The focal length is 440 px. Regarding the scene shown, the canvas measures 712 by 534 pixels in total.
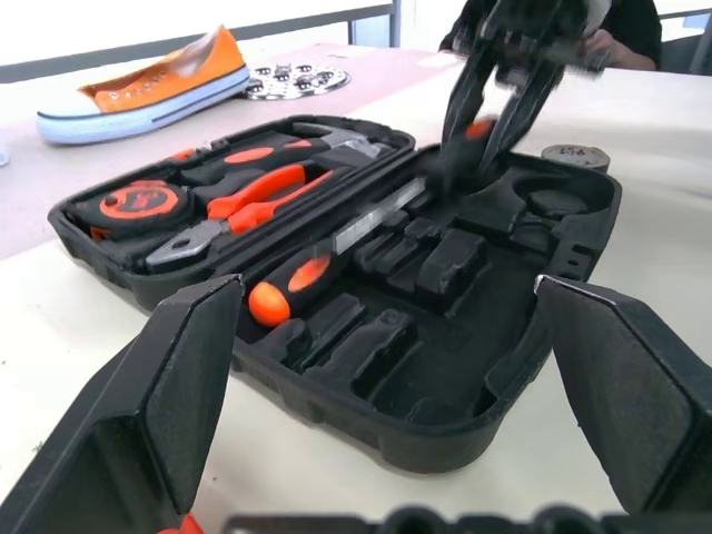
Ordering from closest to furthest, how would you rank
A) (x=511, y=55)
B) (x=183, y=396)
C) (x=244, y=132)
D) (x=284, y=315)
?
(x=183, y=396)
(x=284, y=315)
(x=511, y=55)
(x=244, y=132)

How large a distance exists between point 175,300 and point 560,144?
1.302 feet

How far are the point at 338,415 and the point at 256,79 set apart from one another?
0.609 m

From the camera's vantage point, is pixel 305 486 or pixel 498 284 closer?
pixel 305 486

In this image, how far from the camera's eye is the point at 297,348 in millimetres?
170

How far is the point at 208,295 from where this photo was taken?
0.274 ft

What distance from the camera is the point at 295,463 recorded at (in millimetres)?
147

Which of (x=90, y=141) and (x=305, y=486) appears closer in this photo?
(x=305, y=486)

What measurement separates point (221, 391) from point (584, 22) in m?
0.257

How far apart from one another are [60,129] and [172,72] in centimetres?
15.0

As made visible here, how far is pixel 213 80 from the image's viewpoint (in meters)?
0.534

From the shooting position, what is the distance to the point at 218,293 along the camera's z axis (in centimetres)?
8.8

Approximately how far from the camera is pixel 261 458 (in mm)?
149

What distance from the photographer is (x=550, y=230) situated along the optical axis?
0.806ft

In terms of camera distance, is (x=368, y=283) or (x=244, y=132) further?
(x=244, y=132)

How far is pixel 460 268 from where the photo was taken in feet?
0.686

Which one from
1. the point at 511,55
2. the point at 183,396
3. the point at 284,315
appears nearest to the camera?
the point at 183,396

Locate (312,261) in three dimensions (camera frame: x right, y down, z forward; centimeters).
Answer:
(-2.1, -0.4, 21.4)

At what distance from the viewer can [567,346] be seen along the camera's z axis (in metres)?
0.088

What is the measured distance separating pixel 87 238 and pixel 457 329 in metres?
0.191

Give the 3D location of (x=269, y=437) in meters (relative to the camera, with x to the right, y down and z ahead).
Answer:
(-0.030, 0.060, 0.156)

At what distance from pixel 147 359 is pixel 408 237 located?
7.10 inches

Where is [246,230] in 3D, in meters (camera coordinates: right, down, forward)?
(-0.056, -0.021, 0.230)
